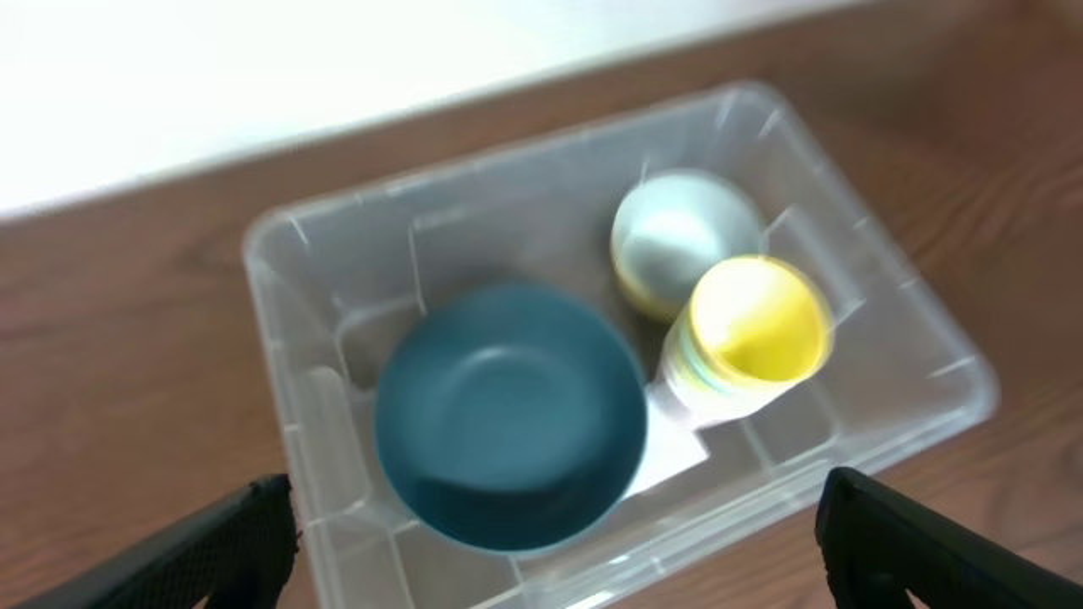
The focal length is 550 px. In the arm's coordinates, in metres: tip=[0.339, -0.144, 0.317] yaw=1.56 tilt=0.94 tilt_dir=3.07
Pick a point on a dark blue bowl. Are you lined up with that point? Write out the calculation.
Dark blue bowl: at (513, 403)
Going straight down, the gripper lands at: (504, 567)
Error right in the image ≈ 0.002 m
Error up in the image ≈ 0.104 m
Image right, in the arm's axes = (cos(yaw), sin(yaw)) = (cos(1.56), sin(1.56)) = (0.011, 1.000)
Image up, in the arm's axes = (-sin(yaw), cos(yaw)) = (-1.000, 0.011)
Move = error right * image right + error up * image up = 0.002 * (0.011, 1.000) + 0.104 * (-1.000, 0.011) = (-0.104, 0.003) m
Goal = tip + move = (0.339, -0.144) + (-0.104, 0.003) = (0.235, -0.141) m
Length of the move = sqrt((-0.104)^2 + 0.003^2) = 0.104 m
Lined up (within 0.02 m)? 0.104 >= 0.02, so no
